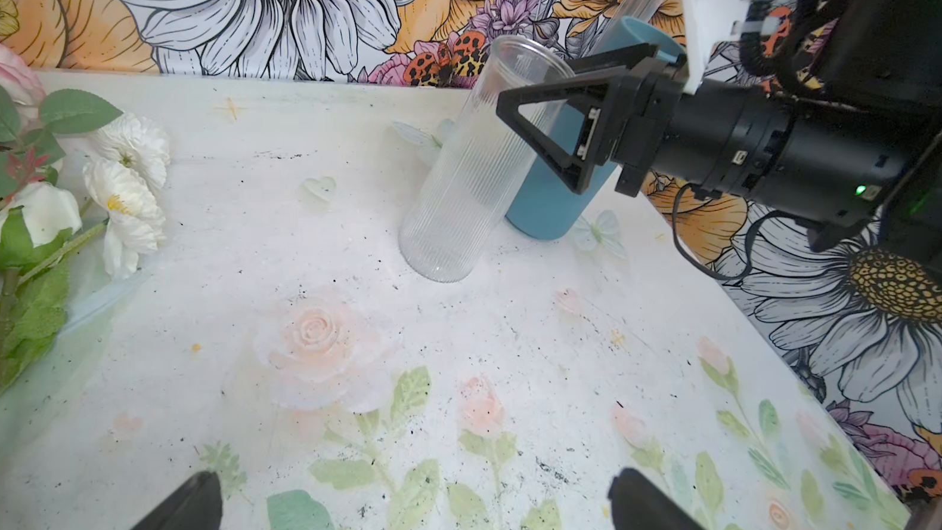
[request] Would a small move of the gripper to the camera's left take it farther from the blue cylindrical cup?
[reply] yes
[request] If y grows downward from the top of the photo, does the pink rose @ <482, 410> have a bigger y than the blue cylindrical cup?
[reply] yes
